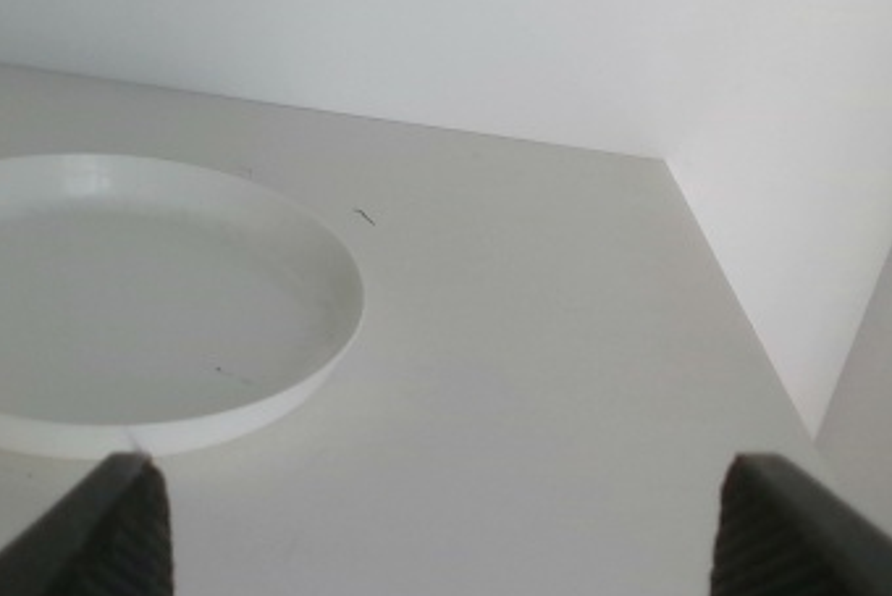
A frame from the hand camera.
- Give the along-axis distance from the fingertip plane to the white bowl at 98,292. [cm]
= 31.2
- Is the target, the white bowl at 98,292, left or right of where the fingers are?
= left
